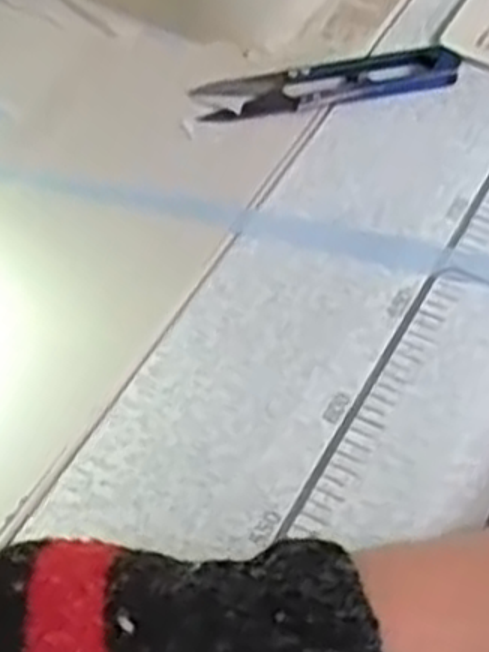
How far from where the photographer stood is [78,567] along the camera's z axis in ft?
0.831

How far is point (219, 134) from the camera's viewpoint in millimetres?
431

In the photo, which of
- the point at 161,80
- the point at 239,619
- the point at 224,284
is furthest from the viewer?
the point at 161,80

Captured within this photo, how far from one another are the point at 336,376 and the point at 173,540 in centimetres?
8.0

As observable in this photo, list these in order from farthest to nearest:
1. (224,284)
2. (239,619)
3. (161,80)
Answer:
1. (161,80)
2. (224,284)
3. (239,619)

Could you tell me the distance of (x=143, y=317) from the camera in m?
0.380

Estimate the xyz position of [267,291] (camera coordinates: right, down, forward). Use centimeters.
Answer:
(0.8, -1.2, 38.5)

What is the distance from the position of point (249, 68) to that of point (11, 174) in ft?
0.365

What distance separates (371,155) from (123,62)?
0.358 ft

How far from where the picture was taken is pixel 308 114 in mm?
438

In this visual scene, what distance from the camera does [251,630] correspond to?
9.48 inches

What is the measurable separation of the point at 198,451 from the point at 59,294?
81mm

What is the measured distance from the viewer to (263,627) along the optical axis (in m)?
0.241

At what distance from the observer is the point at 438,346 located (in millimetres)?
379

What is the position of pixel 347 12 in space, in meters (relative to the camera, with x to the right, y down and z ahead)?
(0.042, -0.130, 0.474)

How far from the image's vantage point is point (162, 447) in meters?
0.351

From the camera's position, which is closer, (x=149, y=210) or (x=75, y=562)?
(x=75, y=562)

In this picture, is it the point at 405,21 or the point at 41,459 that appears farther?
the point at 405,21

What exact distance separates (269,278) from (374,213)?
50 mm

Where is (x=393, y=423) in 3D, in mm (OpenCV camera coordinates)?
(48, 32, 359)

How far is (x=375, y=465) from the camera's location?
1.148 ft

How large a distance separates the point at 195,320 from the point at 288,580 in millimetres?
142

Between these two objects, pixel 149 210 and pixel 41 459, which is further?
pixel 149 210
